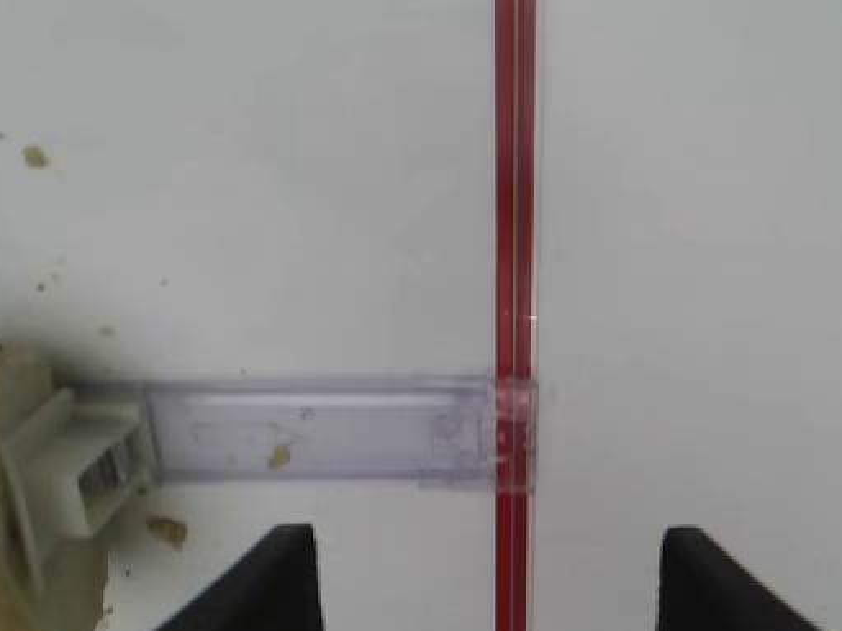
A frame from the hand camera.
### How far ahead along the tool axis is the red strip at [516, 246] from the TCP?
Approx. 12.3 cm

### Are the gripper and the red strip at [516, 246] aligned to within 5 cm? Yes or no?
Yes

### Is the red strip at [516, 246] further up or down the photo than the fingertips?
Up

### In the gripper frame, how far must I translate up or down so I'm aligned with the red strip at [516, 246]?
Up by 2.4 cm

